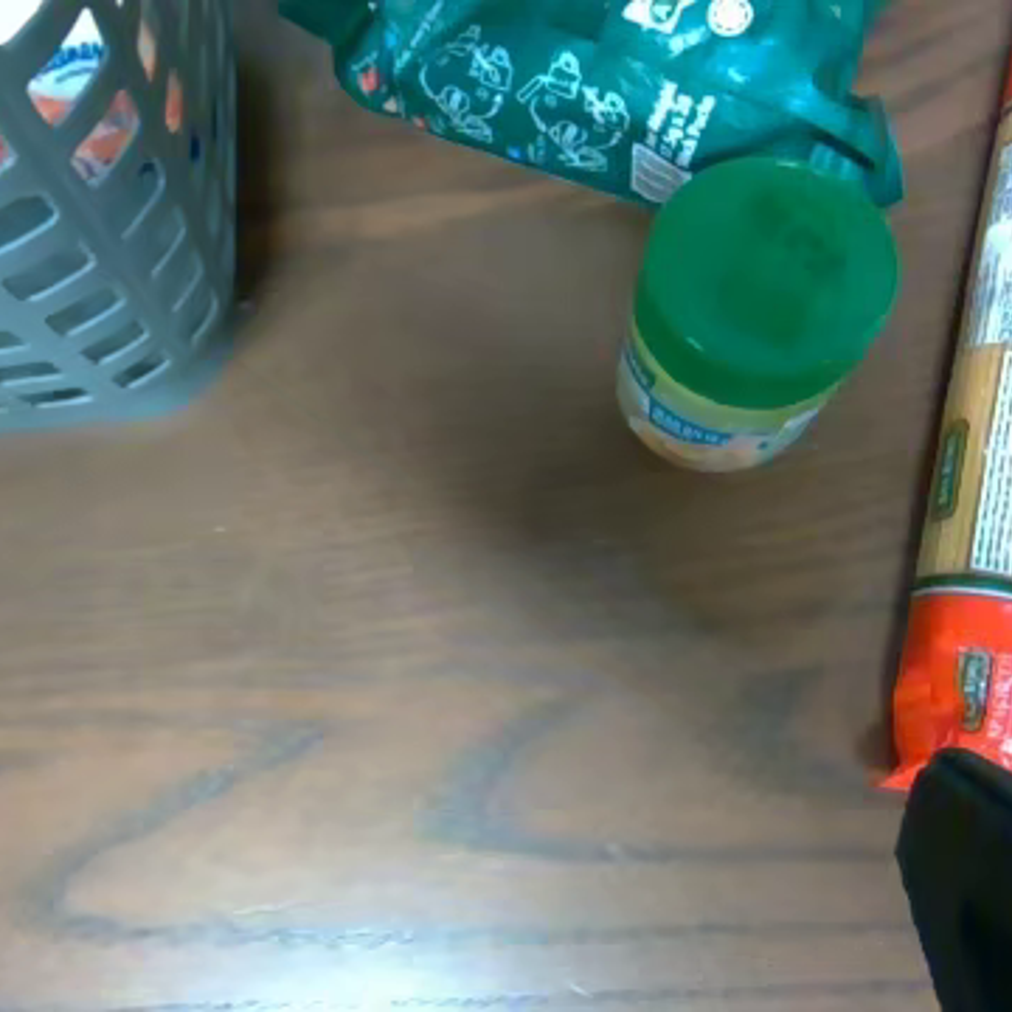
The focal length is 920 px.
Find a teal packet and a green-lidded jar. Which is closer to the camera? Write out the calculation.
Teal packet: pixel (617, 94), depth: about 28.6 cm
Green-lidded jar: pixel (771, 268), depth: about 24.0 cm
Depths: 24.0 < 28.6
Answer: green-lidded jar
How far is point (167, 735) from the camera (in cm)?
30.5
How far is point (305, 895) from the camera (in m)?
0.284
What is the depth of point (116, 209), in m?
0.221
